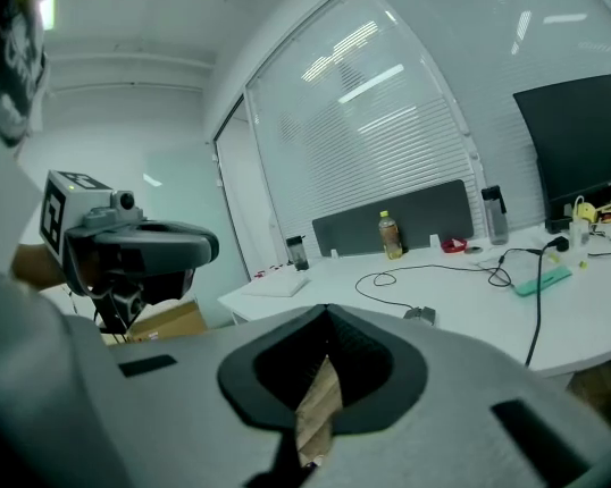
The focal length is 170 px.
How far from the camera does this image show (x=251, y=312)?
63.9cm

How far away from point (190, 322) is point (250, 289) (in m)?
1.03

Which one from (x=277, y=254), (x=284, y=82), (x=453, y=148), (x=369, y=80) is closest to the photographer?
(x=453, y=148)

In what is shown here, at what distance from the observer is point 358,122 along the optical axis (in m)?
0.69

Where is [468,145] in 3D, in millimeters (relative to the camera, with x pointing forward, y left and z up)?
(408, -611, 354)

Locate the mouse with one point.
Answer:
(421, 317)

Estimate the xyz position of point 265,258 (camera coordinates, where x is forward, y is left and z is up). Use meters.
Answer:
(2.568, 0.603, -0.217)

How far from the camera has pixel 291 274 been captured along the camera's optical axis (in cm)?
98.5

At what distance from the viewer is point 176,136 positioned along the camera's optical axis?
5.592 feet

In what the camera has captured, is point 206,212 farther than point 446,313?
Yes

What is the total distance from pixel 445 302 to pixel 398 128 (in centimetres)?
70.1

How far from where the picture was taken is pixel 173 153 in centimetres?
168.8

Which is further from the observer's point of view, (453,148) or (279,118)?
(279,118)

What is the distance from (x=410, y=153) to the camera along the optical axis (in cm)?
58.2

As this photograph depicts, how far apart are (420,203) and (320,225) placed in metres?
0.56

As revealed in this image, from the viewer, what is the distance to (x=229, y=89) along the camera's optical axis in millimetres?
1354

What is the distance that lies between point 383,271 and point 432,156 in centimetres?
51.6

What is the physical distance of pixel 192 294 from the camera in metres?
1.81
